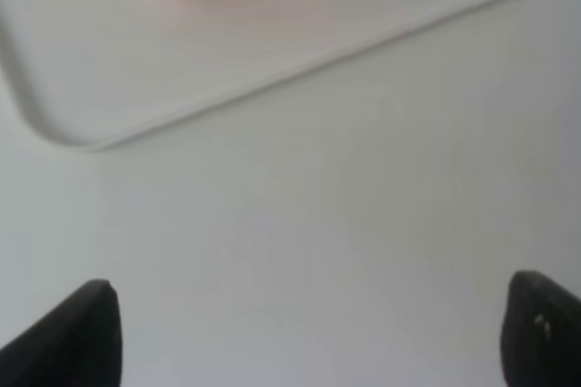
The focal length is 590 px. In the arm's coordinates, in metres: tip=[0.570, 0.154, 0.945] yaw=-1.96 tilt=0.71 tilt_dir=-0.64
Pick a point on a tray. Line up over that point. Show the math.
Tray: pixel (215, 52)
Where the gripper would land: (212, 315)
Gap right in the picture ≈ -0.004 m
Gap up in the picture ≈ 0.154 m
Picture right, in the arm's axes = (cos(yaw), sin(yaw)) = (cos(-1.96), sin(-1.96)) = (-0.379, -0.925)
Picture up, in the arm's axes = (-sin(yaw), cos(yaw)) = (0.925, -0.379)
Move = gap right × picture right + gap up × picture up = -0.004 × (-0.379, -0.925) + 0.154 × (0.925, -0.379) = (0.144, -0.055) m
Target = tip + move = (0.570, 0.154) + (0.144, -0.055) = (0.714, 0.099) m
Distance to move = √(0.144² + (-0.055)²) = 0.154 m
Lined up before moving (within 0.02 m)? 0.154 ≥ 0.02, so no
